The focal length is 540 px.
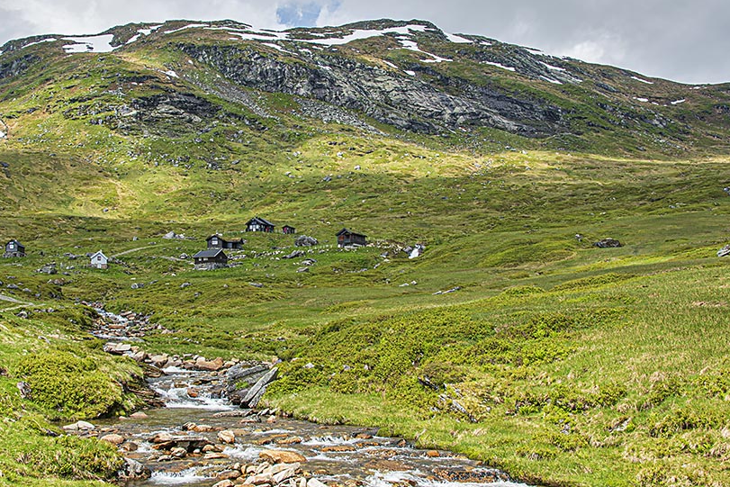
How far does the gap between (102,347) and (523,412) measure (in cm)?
4276

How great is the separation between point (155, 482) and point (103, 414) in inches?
505

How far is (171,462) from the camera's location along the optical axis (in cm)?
2494

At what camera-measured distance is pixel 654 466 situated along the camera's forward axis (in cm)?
2427

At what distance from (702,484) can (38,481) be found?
2476 centimetres

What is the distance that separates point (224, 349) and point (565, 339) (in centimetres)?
3430

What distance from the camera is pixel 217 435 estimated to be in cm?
3020

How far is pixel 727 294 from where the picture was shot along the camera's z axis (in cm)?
4441

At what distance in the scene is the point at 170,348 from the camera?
5742cm

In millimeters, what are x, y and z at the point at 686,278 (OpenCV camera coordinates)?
(28941, 3090, 53834)

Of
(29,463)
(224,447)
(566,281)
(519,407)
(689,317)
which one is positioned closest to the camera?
(29,463)

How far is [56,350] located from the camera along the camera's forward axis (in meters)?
39.9

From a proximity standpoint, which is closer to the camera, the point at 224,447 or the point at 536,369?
the point at 224,447

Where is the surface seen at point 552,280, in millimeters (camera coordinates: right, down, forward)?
(23973, 4720, 74670)

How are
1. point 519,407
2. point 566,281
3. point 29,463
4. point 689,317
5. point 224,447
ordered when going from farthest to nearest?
point 566,281
point 689,317
point 519,407
point 224,447
point 29,463

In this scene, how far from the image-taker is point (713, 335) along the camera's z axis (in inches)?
1389

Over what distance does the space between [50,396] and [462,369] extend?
26.6 meters

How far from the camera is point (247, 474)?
2289cm

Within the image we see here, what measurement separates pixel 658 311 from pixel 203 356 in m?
40.0

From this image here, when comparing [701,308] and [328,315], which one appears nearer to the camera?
[701,308]

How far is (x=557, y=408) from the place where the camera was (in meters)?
31.7

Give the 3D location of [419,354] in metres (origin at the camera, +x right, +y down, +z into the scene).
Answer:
(3.82, 8.32, 41.97)

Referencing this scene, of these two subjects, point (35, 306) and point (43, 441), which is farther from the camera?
point (35, 306)
